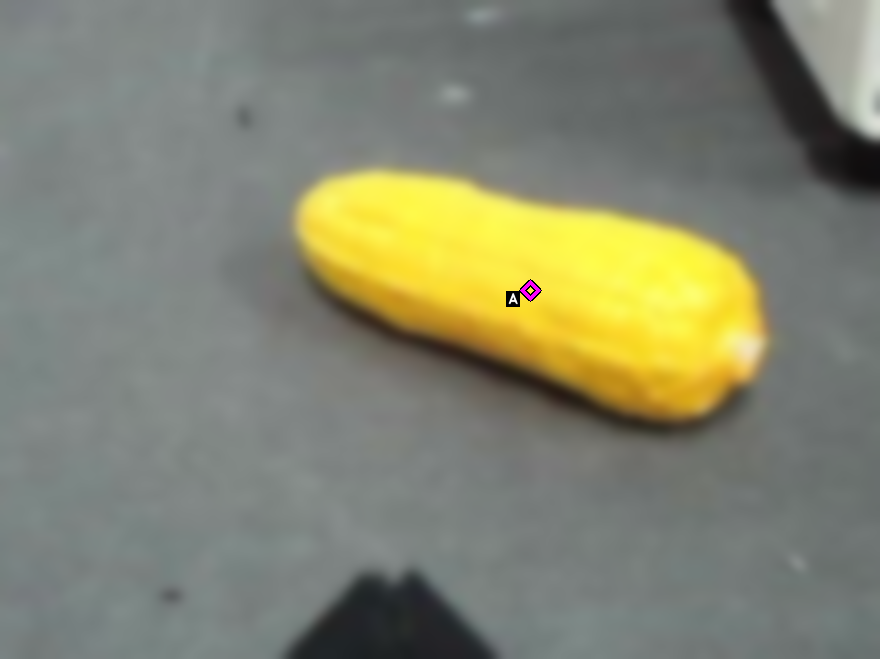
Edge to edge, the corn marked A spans 4.1 cm.
